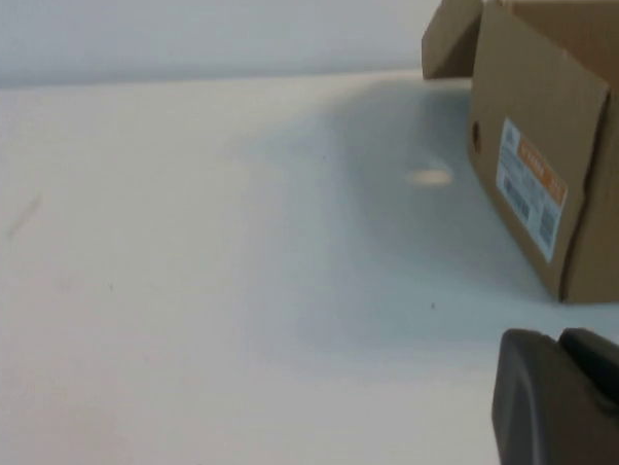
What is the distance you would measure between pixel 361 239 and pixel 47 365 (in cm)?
21.7

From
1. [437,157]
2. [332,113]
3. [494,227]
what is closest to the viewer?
[494,227]

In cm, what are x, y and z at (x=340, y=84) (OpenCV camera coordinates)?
(3.6, -16.9, 72.1)

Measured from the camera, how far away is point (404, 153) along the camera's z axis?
22.12 inches

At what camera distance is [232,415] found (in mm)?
309

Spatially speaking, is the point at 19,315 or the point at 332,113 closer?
the point at 19,315

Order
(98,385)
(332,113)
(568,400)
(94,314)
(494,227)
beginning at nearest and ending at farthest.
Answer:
(568,400) → (98,385) → (94,314) → (494,227) → (332,113)

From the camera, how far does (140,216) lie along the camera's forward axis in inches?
18.75

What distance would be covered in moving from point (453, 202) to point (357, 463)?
257 millimetres

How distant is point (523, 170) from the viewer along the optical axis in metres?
0.413

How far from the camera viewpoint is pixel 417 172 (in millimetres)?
530

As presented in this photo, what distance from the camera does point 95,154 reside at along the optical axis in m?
0.571

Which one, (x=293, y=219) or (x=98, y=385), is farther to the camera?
(x=293, y=219)

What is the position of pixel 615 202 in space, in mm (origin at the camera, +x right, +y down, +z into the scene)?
(163, -16, 335)

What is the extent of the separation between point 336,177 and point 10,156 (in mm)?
296

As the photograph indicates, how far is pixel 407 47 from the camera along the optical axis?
0.738 metres

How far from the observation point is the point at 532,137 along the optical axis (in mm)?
401

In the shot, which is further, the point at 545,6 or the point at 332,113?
the point at 332,113

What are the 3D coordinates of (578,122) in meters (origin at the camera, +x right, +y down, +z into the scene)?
(0.144, -0.059, 0.339)

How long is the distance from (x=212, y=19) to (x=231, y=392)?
505 millimetres

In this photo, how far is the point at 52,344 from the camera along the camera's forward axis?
357mm

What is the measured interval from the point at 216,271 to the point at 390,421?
0.163 metres
